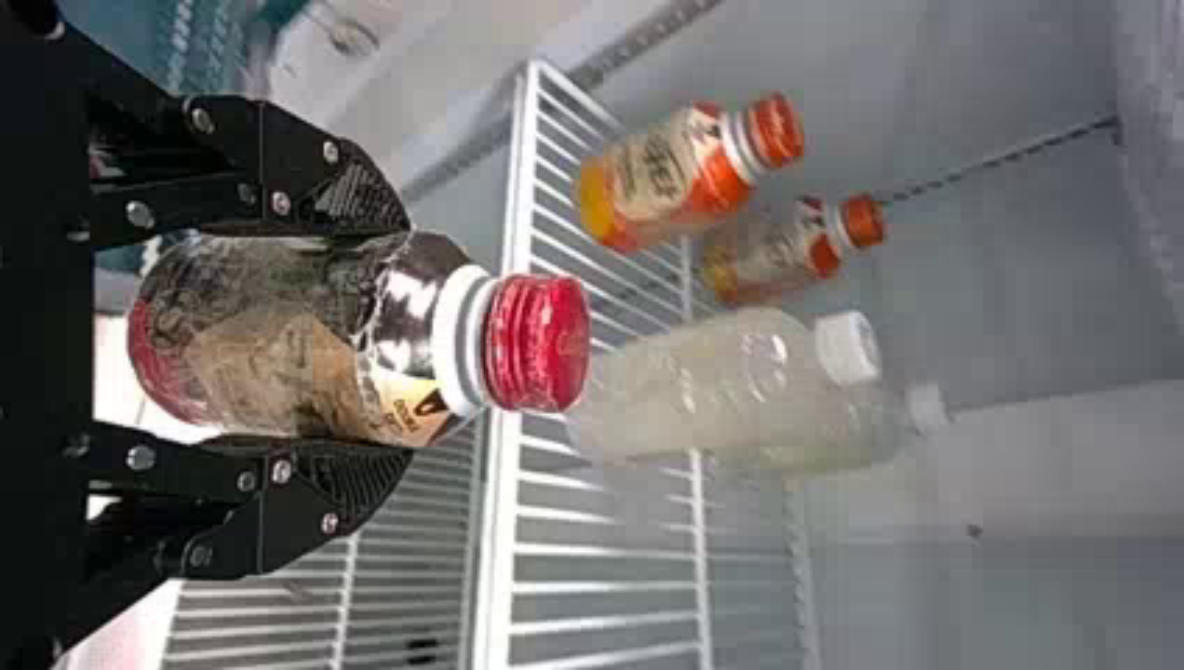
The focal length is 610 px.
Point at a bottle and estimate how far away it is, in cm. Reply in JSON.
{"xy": [358, 341], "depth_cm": 15.3}
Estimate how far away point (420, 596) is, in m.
0.735
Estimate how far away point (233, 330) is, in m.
0.165
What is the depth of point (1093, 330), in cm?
43.1
